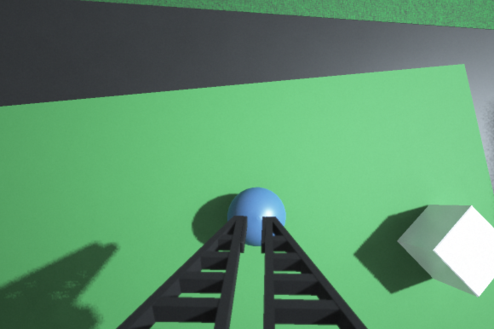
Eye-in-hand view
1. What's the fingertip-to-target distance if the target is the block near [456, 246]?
6 in.
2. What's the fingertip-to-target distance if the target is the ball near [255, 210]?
3 in.
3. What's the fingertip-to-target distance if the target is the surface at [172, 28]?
8 in.
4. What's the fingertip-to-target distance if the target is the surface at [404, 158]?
7 in.
